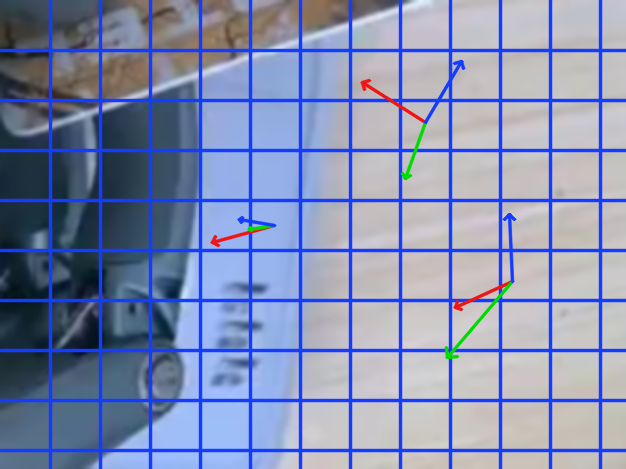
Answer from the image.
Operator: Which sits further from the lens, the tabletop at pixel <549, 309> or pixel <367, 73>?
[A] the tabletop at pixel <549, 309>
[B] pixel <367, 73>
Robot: [A]
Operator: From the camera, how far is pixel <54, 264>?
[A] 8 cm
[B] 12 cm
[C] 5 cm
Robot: [B]
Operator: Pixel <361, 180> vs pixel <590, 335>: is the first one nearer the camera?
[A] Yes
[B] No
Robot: [A]
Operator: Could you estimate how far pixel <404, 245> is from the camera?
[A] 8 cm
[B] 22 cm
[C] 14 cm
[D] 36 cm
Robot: [B]
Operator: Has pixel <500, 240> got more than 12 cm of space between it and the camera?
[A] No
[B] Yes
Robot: [B]
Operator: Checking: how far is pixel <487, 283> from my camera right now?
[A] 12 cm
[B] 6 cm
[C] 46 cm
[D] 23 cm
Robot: [D]
